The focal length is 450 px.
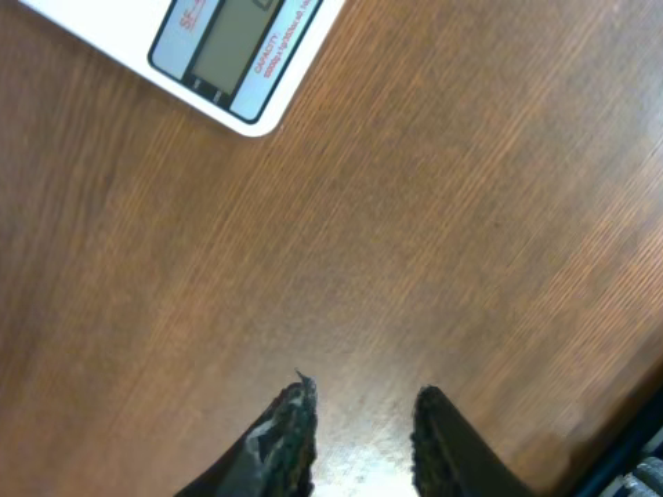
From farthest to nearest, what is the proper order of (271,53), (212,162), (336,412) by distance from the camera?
(336,412) > (212,162) > (271,53)

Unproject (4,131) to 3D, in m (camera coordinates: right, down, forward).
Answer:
(-0.171, -0.061, 0.251)

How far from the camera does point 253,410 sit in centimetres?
27.3

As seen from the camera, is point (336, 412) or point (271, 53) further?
point (336, 412)

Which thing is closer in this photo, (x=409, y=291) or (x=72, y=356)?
(x=409, y=291)

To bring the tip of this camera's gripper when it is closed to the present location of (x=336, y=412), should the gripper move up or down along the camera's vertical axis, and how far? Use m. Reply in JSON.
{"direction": "down", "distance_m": 0.063}

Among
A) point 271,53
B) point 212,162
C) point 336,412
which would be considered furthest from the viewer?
point 336,412

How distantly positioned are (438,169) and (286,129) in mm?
80

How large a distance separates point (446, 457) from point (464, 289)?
0.183 m

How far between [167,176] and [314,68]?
95 millimetres

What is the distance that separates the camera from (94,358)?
277mm

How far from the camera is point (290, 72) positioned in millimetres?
213

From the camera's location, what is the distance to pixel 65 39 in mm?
235

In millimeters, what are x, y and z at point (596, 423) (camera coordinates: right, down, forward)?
(156, 103, 250)

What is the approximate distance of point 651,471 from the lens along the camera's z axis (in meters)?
0.224

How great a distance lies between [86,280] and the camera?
0.871 ft

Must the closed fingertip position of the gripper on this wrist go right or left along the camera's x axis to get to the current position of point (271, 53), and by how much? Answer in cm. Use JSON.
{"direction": "left", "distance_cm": 3.5}

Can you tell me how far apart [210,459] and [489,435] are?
0.563 ft

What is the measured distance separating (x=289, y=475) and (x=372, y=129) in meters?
0.188

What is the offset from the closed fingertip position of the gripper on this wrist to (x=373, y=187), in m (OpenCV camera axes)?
(0.014, -0.066, 0.138)

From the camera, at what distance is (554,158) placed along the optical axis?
0.218 m

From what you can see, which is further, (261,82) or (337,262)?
(337,262)

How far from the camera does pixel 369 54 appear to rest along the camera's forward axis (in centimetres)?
21.8

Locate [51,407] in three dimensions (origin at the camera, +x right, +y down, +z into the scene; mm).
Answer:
(-170, 98, 289)

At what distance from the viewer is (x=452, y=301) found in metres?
0.242

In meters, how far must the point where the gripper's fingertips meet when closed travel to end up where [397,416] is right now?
0.183
